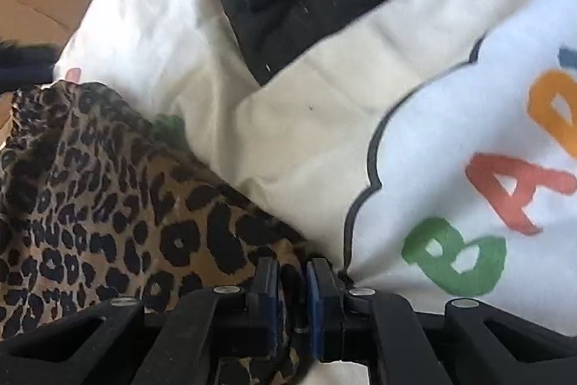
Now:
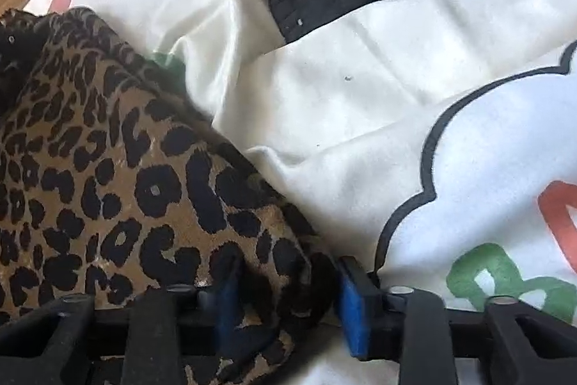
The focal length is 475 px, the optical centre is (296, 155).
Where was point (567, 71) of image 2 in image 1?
[475, 62]
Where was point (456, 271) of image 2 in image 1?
[409, 245]
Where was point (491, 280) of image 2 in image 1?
[439, 247]
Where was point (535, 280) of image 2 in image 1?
[474, 241]
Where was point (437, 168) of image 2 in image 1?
[380, 163]
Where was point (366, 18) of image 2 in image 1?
[318, 55]
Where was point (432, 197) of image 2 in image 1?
[378, 187]
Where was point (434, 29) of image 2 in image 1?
[372, 52]
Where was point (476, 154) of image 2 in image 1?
[409, 147]
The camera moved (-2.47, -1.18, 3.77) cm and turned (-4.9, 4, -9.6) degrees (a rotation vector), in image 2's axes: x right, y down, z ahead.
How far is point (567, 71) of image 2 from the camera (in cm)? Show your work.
Same point in image 1: (475, 62)
Lens distortion: too large to triangulate
Estimated depth ~ 13.5 cm
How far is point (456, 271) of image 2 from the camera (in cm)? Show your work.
Same point in image 1: (409, 245)
Lens distortion: too large to triangulate
Estimated depth ~ 13.7 cm
